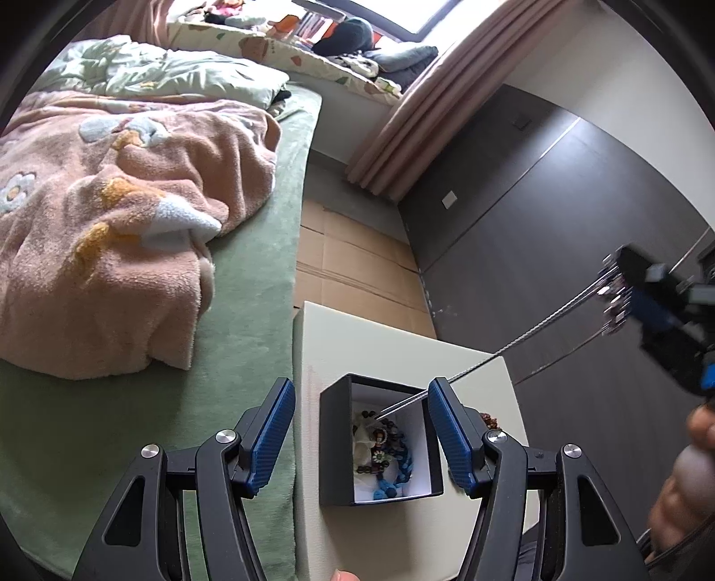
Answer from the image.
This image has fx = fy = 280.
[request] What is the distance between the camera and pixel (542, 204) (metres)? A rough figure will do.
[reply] It's 0.85 metres away.
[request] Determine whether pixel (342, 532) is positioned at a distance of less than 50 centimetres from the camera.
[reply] Yes.
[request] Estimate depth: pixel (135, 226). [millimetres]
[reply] Maybe 153 millimetres.
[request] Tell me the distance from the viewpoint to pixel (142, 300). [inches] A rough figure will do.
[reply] 6 inches from the camera.
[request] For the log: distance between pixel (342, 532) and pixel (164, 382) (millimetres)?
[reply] Roughly 211 millimetres in a straight line.
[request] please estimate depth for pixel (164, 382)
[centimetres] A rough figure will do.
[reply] Its depth is about 19 centimetres.
